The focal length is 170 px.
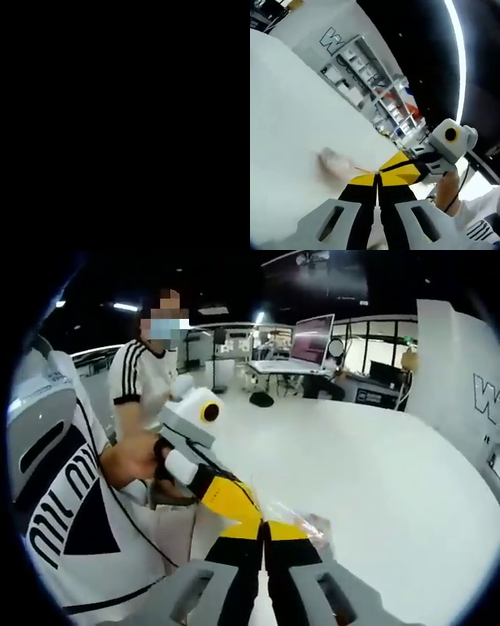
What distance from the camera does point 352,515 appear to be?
0.649ft

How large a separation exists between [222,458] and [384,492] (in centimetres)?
31.5

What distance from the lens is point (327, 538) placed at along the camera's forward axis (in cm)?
17.3

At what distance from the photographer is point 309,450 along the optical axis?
33.8cm

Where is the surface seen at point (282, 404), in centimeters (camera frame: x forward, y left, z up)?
(59.5, -8.3, 15.4)

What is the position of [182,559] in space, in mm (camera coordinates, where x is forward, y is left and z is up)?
(251, 161, -233)

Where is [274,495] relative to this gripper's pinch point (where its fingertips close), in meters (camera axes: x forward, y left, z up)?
(0.108, -0.009, -0.019)

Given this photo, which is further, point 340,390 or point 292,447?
point 340,390

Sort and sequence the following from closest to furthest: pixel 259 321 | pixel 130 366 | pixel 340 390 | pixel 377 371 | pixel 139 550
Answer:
pixel 139 550, pixel 130 366, pixel 340 390, pixel 377 371, pixel 259 321

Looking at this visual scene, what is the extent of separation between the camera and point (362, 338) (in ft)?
10.388

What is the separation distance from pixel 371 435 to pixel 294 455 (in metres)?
0.287

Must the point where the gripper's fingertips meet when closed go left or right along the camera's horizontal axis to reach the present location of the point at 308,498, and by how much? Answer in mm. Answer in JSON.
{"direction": "right", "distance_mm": 61}

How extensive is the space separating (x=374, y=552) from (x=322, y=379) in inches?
91.65

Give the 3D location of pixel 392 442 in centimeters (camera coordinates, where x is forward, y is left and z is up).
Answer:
(39.3, -41.4, 1.0)

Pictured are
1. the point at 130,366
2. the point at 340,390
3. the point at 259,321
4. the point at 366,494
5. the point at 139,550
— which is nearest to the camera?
the point at 139,550

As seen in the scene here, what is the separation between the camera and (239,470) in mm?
280

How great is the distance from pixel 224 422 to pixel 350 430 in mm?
364

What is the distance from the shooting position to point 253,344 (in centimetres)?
485.4

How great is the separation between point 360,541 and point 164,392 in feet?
2.328

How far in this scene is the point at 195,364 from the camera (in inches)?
190.51

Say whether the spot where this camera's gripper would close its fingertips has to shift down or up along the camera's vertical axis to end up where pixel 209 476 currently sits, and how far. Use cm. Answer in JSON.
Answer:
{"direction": "up", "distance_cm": 2.9}

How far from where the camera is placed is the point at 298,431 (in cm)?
40.9

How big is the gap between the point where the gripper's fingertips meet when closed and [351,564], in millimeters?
131

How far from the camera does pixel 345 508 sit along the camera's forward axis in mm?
211

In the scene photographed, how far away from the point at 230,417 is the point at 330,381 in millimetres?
2087
